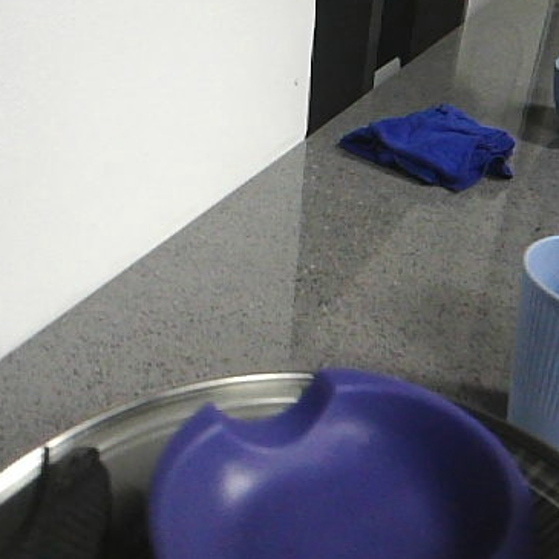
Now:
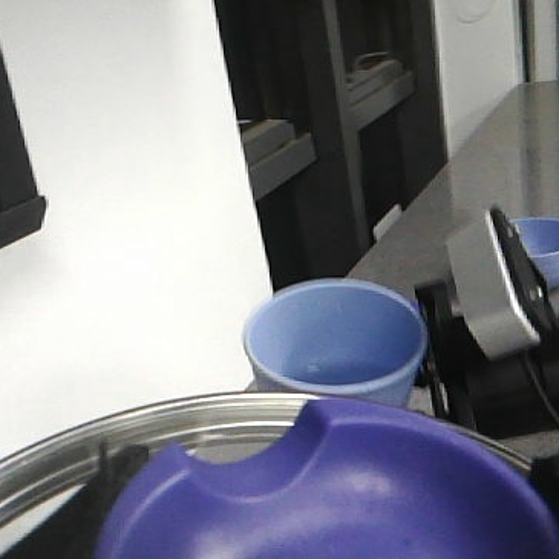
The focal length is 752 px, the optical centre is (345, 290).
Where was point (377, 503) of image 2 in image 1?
moved
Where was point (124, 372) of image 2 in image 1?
[138, 80]
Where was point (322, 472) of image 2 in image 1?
moved
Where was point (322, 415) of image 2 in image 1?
on the gripper
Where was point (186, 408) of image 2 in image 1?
moved
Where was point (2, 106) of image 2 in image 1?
out of view
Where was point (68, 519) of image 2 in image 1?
on the gripper
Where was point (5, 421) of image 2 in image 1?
out of view
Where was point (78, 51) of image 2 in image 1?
out of view
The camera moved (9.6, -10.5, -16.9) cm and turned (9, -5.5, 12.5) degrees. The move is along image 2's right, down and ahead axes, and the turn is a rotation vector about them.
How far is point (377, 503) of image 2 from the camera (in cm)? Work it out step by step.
Match in image 1: it moved, so can't triangulate
Depth by eye ≈ 10.1 cm
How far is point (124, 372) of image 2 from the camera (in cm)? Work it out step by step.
Match in image 1: (138, 80)
Lens distortion: small
Corrected for the turn = (138, 80) rotated by (-9, 5.5, -12.5) degrees = (192, 245)
Parallax in y = 245 - 372 = -127 px
Pixels from centre = 245 - 290 = -45 px
Depth = (focal length * move down - pixels from centre * move ahead) / parallax = (752 * (-10.5) - (-45) * (-16.9)) / (-127) = (-7896 - 760.5) / (-127) = -8656.5 / (-127) = 68.2 cm
